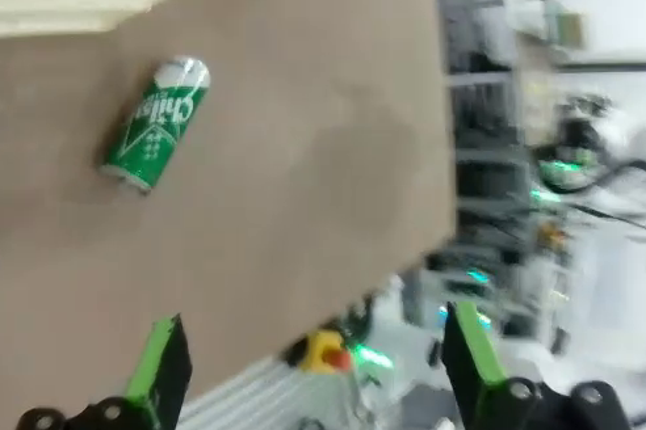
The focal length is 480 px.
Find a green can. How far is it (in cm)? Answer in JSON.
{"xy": [139, 154], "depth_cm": 39.6}
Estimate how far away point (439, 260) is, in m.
3.037
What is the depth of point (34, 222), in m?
0.371
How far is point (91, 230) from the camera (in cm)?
41.3
